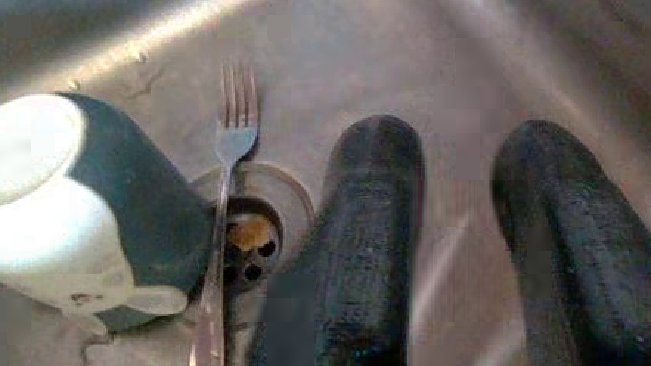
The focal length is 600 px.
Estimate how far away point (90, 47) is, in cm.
32.8
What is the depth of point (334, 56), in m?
0.339
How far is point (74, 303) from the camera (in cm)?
23.6
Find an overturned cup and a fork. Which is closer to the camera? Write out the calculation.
Overturned cup: pixel (47, 207), depth ≈ 20.9 cm
Fork: pixel (216, 242), depth ≈ 29.3 cm
Depths: 20.9 < 29.3
Closer: overturned cup
